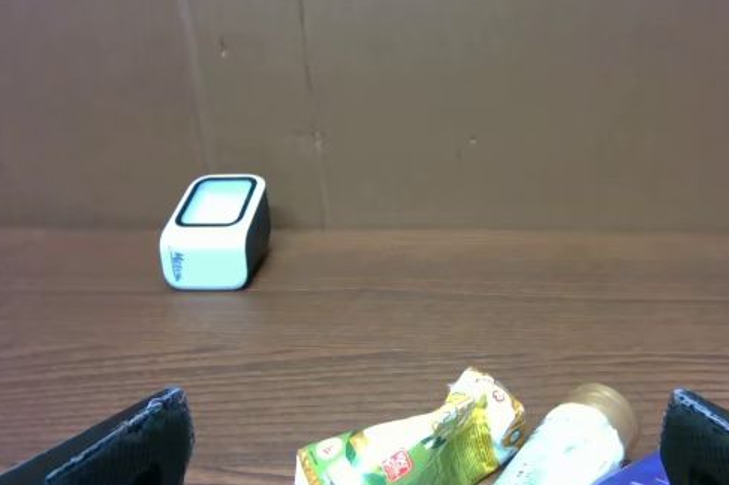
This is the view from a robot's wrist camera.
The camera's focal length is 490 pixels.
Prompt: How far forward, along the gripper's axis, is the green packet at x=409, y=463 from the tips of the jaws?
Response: 109 mm

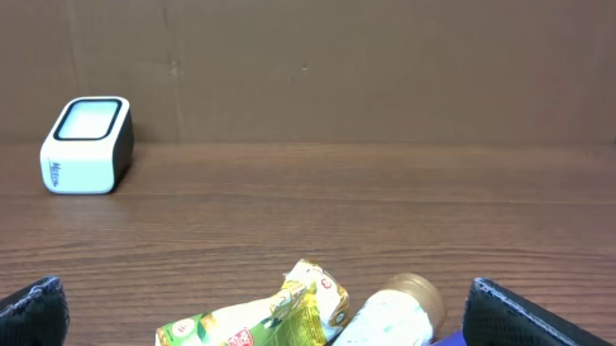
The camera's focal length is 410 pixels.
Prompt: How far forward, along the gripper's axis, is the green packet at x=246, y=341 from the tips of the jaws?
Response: 108 mm

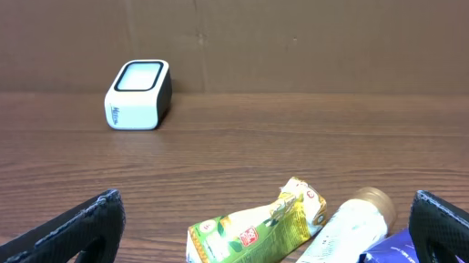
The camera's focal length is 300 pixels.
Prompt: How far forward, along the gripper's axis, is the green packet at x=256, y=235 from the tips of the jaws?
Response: 109 mm

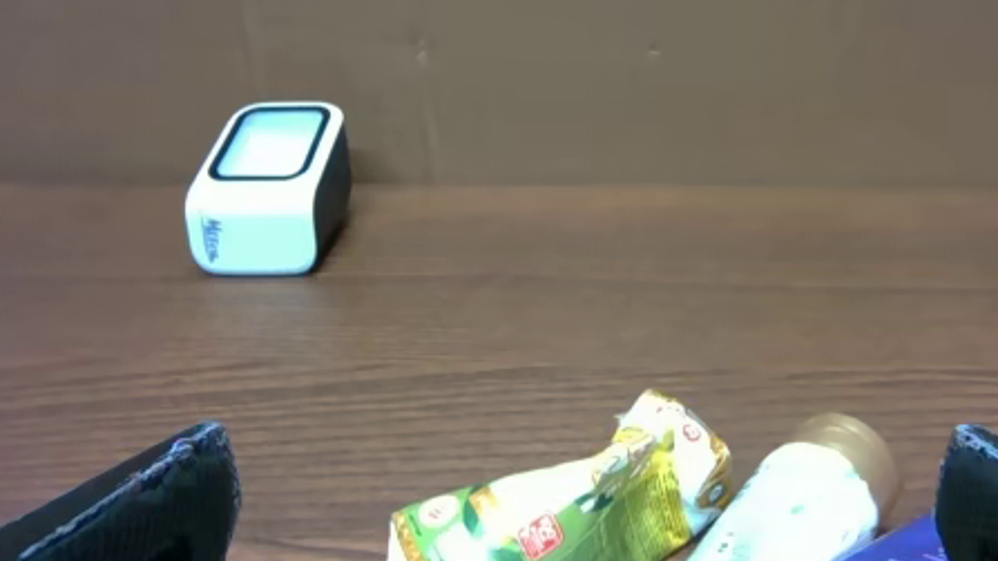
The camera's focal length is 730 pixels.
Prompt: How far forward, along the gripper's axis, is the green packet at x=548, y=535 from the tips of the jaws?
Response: 108 mm

